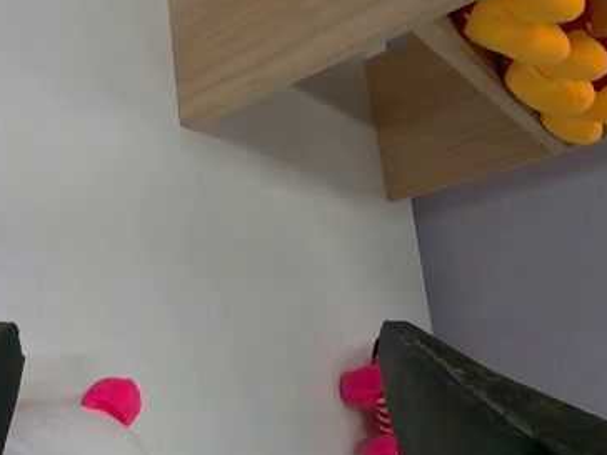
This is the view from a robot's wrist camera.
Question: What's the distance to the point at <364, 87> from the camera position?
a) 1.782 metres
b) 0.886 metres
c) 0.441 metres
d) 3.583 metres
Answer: b) 0.886 metres

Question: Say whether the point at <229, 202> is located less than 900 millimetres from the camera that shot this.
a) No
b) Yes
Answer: b) Yes

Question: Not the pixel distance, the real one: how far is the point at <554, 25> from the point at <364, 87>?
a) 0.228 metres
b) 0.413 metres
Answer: b) 0.413 metres

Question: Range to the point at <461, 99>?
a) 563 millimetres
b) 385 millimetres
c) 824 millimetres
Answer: c) 824 millimetres

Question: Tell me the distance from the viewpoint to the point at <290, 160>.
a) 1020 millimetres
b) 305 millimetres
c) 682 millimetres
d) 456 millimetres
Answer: c) 682 millimetres

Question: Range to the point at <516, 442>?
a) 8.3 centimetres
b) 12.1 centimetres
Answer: a) 8.3 centimetres

